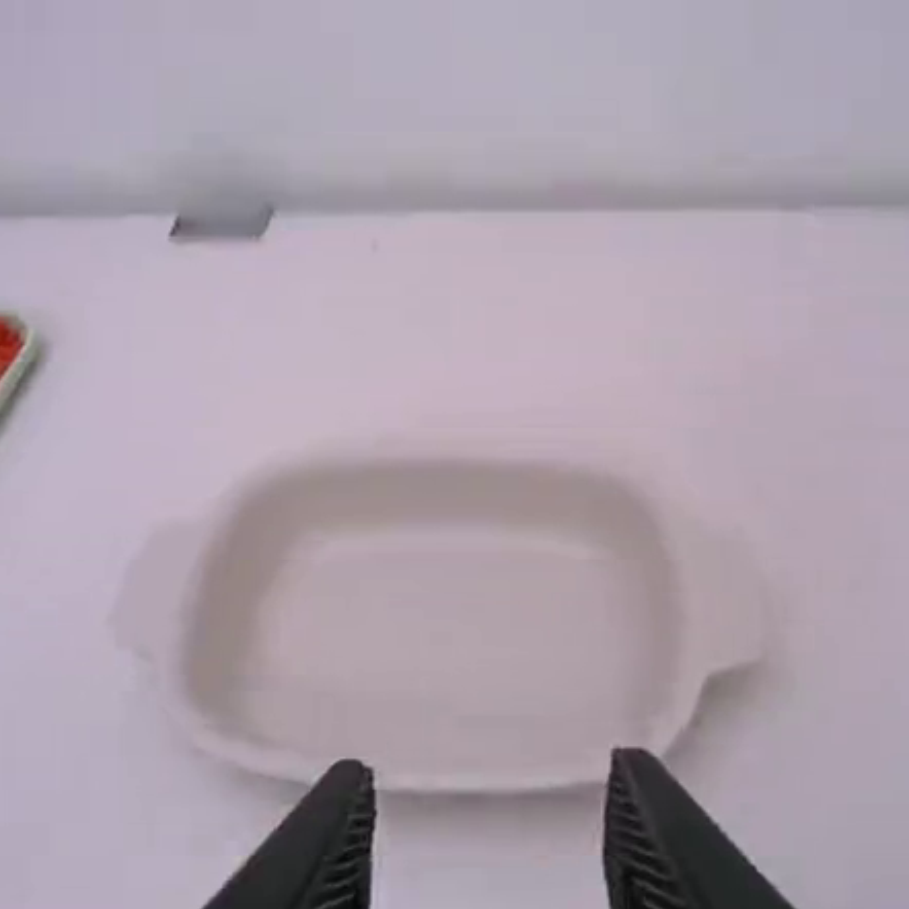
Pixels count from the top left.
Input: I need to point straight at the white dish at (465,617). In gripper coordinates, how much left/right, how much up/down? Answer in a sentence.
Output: Move 11 millimetres left and 116 millimetres down.
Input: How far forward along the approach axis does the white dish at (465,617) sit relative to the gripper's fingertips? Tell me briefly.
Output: Around 210 millimetres to go.
